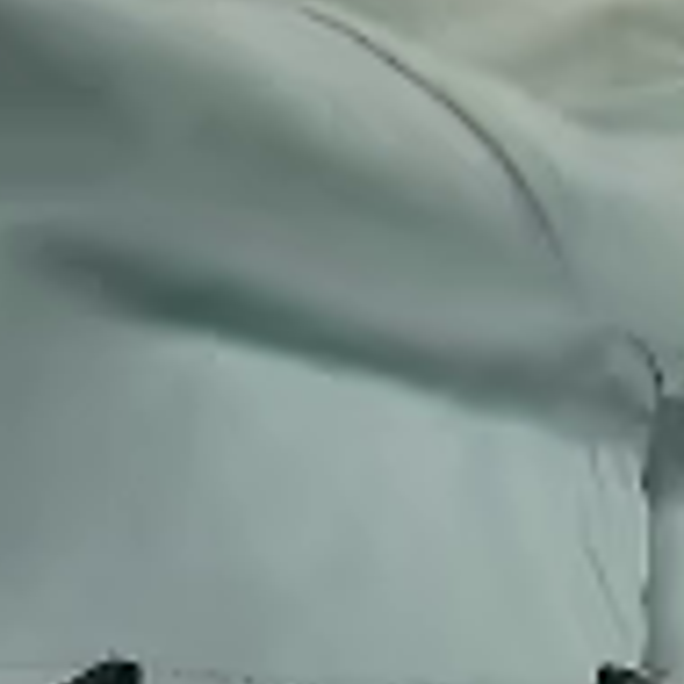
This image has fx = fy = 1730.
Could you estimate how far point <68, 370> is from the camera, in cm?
It's roughly 28.4 centimeters from the lens.
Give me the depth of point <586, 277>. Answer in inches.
About 12.2 inches.
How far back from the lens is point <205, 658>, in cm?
28.9 centimeters, roughly.
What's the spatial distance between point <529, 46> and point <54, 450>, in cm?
Around 11.0 centimeters.
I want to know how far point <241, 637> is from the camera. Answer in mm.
Depth: 291 millimeters.
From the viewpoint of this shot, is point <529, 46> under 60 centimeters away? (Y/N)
Y
